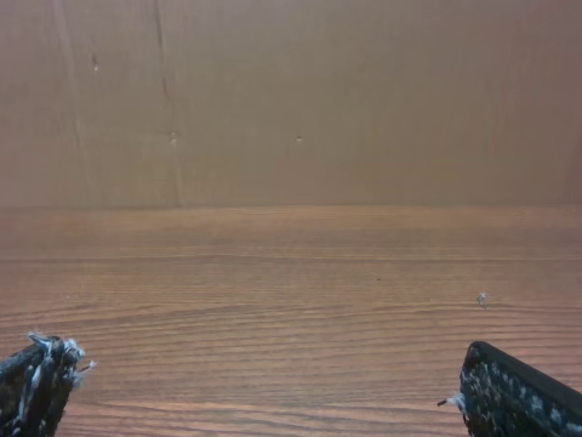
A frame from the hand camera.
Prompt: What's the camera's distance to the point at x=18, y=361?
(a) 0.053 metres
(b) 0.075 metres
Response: b

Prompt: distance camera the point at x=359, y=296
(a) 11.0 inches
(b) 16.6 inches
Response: b

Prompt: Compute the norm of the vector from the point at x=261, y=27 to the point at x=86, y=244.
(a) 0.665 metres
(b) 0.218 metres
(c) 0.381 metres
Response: c

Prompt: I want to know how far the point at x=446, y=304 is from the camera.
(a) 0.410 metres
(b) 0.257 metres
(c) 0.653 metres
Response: a

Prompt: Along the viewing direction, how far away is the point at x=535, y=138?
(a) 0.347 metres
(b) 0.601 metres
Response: b

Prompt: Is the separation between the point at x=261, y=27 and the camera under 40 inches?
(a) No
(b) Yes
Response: b

